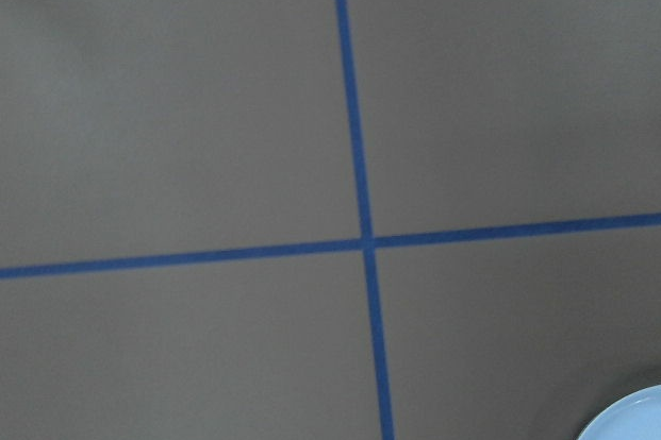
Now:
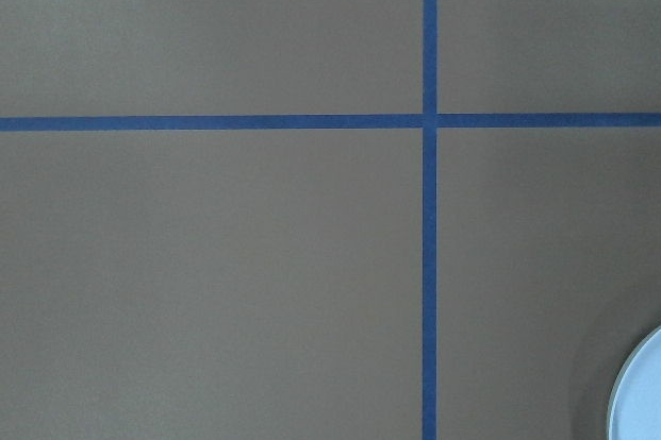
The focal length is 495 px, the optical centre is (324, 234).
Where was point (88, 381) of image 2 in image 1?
[121, 426]
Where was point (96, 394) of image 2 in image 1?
[128, 439]
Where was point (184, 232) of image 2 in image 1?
[204, 287]
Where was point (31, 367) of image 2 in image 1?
[70, 415]
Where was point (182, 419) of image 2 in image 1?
out of view
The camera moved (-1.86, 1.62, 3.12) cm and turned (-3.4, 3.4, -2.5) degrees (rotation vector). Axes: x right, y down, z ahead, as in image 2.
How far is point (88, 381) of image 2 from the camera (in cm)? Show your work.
Match in image 1: (121, 426)
Lens distortion: small
Corrected for the turn = (121, 426) rotated by (3.4, -3.4, 2.5) degrees = (83, 388)
Shift in y = 388 - 381 = 7 px, too small to triangulate
Depth ≈ 36.5 cm
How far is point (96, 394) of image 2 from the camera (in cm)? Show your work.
Match in image 1: (128, 439)
Lens distortion: small
Corrected for the turn = (128, 439) rotated by (3.4, -3.4, 2.5) degrees = (90, 401)
Shift in y = 401 - 394 = 7 px, too small to triangulate
Depth ≈ 36.4 cm
